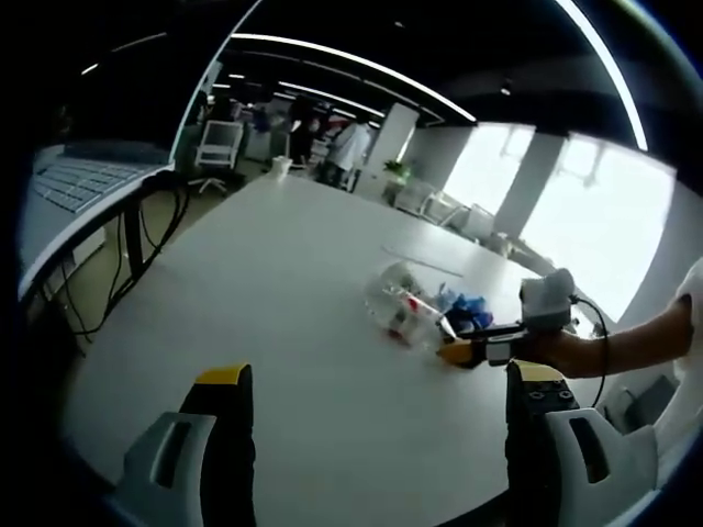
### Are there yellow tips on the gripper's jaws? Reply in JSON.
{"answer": "yes"}

### Tell me the distance from the viewpoint to the point located at (406,313). Give it in meters.
0.33 m

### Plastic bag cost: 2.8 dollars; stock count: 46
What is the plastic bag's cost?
2.8 dollars

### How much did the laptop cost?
Can't tell from the photo.

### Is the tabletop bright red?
No, it's white.

